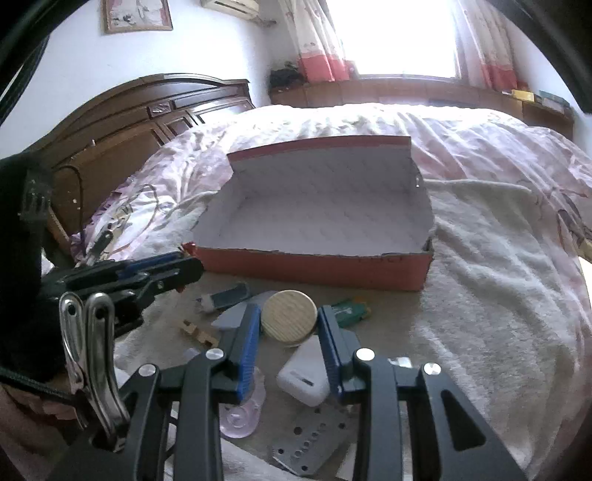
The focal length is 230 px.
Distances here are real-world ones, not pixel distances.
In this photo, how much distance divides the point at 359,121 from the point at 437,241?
42.3cm

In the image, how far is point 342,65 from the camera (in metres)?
1.806

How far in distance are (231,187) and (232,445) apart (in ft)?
1.132

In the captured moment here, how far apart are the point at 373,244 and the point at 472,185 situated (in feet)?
0.674

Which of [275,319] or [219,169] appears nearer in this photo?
[275,319]

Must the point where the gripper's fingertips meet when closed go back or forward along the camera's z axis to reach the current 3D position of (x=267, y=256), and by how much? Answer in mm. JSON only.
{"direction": "forward", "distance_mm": 83}

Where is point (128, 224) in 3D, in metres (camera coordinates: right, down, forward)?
(-0.386, -0.070, 0.454)

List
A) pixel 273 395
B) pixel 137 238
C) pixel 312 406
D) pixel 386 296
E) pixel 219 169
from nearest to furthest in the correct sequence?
pixel 312 406 < pixel 273 395 < pixel 386 296 < pixel 137 238 < pixel 219 169

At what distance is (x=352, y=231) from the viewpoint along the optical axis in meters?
0.261

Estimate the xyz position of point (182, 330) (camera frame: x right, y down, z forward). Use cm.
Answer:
(-12.2, 9.0, 23.6)

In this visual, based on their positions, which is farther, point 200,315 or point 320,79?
point 320,79

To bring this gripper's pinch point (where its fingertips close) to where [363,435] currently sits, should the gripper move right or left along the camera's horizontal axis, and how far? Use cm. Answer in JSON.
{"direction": "right", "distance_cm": 2.0}

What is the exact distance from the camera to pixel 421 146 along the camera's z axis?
14.02 inches

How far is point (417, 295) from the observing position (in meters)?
0.186

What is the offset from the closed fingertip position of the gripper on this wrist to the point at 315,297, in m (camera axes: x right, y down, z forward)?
(0.027, 0.007, 0.090)

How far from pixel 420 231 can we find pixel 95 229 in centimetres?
75.9

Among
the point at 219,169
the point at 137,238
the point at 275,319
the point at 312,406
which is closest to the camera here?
the point at 275,319

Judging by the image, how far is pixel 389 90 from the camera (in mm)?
1604

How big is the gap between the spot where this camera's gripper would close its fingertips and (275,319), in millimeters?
14

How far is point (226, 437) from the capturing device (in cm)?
14.2

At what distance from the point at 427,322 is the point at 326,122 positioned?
55.2 cm

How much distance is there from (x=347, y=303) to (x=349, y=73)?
109.25 inches

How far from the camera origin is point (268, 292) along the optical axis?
0.224m

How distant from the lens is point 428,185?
0.919 feet

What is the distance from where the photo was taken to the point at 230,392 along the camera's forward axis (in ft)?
0.207

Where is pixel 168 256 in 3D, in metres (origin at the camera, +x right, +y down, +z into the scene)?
(-0.092, 0.003, 0.162)

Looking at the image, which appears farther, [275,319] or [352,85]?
[352,85]
